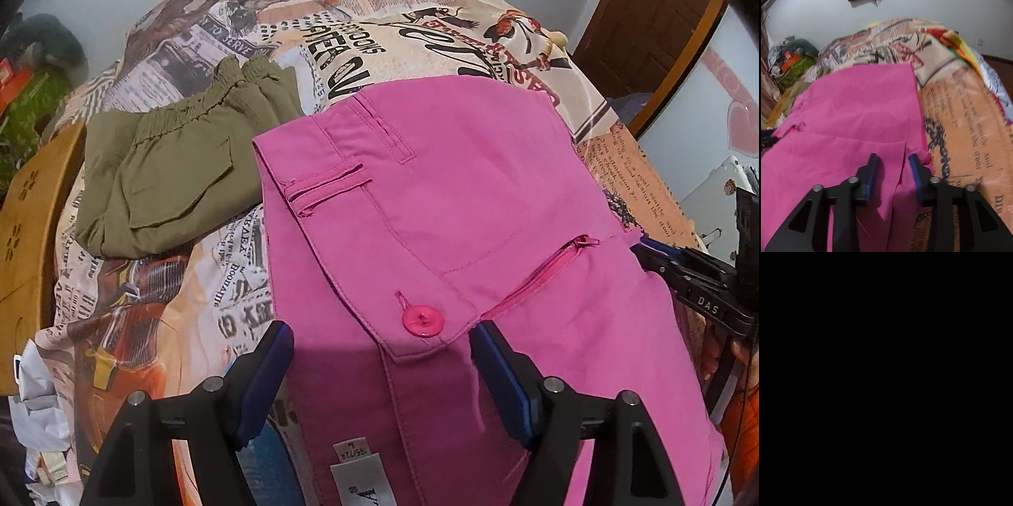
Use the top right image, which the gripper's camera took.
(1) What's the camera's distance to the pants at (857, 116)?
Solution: Approx. 17.8cm.
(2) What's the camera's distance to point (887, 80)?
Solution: Approx. 21.7cm.
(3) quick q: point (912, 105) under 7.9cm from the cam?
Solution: No.
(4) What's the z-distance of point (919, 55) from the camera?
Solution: Approx. 23.5cm.
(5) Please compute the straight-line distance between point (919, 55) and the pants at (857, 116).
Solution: Approx. 19.9cm.
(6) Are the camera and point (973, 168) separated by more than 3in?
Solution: Yes.
